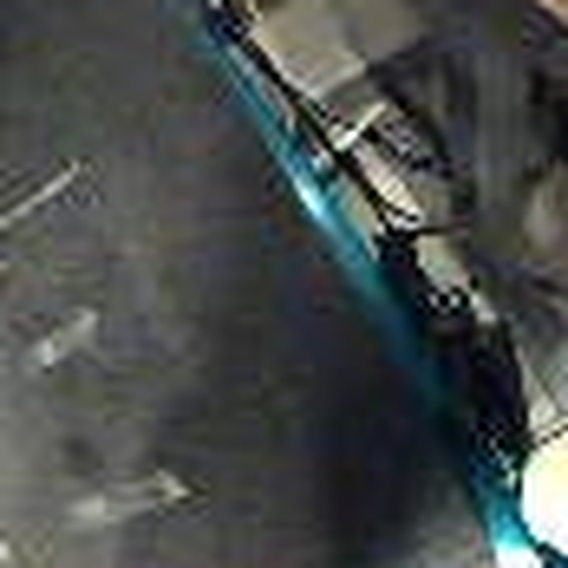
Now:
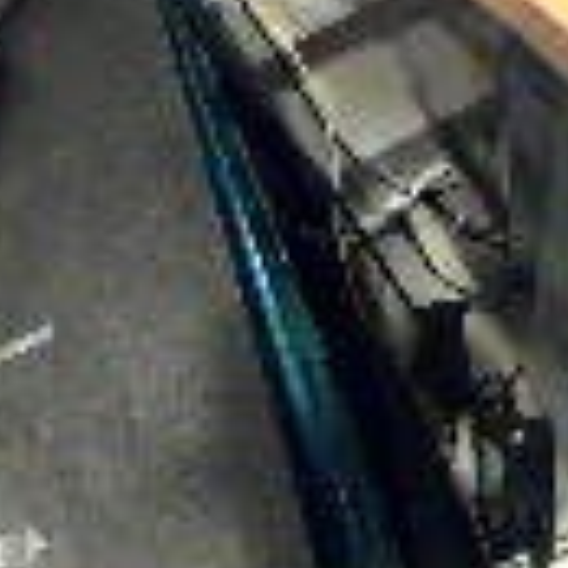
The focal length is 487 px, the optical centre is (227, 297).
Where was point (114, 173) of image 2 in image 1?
[113, 57]
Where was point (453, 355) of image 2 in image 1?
[410, 275]
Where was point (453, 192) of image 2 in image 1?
[394, 129]
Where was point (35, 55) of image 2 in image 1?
[11, 2]
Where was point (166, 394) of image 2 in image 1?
[186, 179]
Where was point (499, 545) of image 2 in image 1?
[476, 443]
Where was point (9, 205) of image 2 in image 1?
[17, 105]
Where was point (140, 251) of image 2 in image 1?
[147, 99]
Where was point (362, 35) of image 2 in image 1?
out of view
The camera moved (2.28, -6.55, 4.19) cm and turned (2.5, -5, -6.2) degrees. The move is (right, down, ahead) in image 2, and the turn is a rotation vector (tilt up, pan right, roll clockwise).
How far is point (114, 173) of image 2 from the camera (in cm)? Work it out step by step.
Match in image 1: (113, 57)
Lens distortion: too large to triangulate
Depth ≈ 19.9 cm
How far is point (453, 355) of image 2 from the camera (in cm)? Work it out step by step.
Match in image 1: (410, 275)
Lens distortion: too large to triangulate
Depth ≈ 81.4 cm
